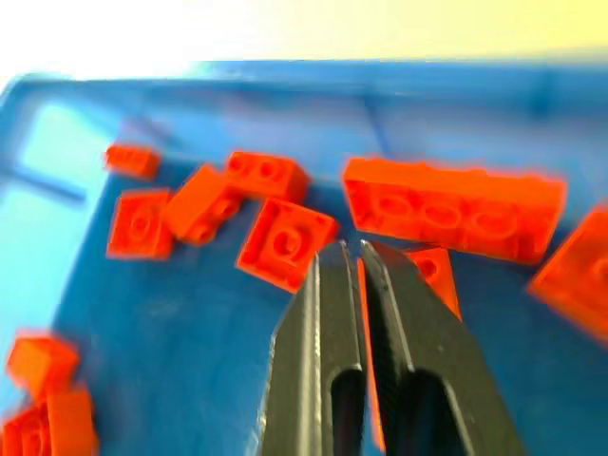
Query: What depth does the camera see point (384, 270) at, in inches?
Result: Approx. 3.0 inches.
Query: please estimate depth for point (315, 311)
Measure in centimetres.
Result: Approx. 6.6 centimetres.
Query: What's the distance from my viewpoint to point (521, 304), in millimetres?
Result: Approx. 117 millimetres.
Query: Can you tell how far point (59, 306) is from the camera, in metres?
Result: Approx. 0.205 metres.
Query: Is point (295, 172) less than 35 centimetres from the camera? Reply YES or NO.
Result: YES.
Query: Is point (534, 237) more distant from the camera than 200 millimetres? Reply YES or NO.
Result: NO.
